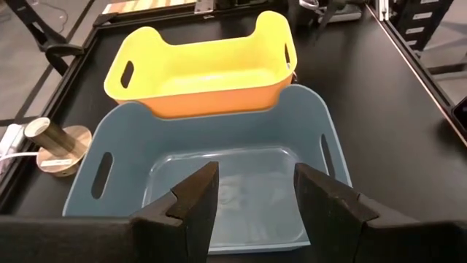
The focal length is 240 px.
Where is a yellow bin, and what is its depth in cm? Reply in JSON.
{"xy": [224, 76], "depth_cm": 48.3}
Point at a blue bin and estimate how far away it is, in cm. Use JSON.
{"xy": [258, 142], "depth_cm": 38.3}
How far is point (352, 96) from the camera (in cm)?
45.5
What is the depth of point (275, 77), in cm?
47.2
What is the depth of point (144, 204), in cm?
35.0
